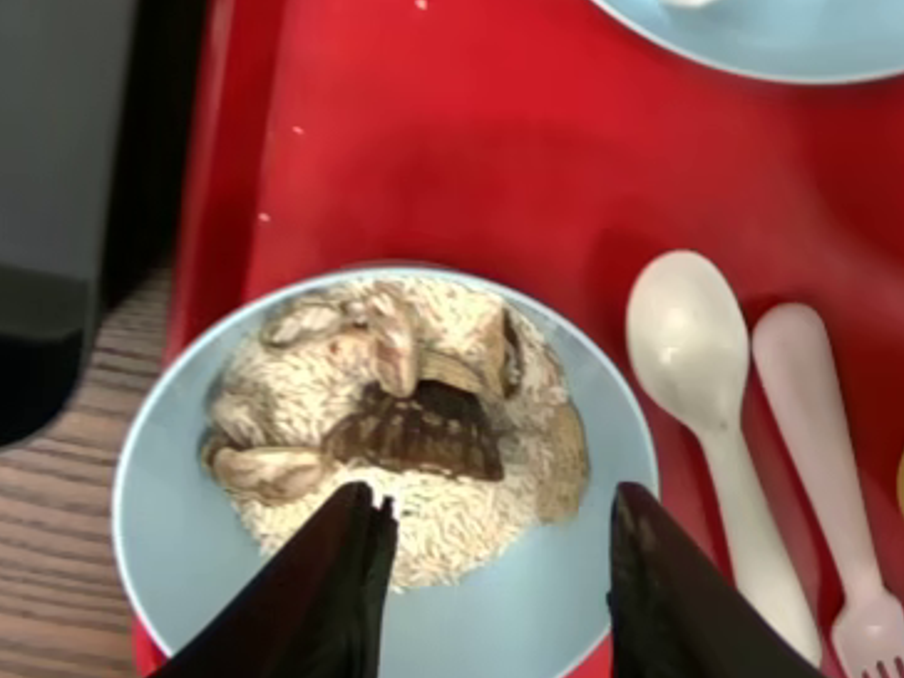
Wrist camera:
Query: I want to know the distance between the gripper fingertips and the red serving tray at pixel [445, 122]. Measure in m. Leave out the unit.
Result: 0.127
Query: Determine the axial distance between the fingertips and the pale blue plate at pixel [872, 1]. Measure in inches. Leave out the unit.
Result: 5.5
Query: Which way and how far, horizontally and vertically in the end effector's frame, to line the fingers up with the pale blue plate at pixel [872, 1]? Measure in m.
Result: right 0.095, up 0.037
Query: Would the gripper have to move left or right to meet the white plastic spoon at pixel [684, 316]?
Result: right
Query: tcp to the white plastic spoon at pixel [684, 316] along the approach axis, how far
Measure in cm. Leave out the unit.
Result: 11.5
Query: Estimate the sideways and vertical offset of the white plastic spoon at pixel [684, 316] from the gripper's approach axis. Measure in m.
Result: right 0.049, down 0.041
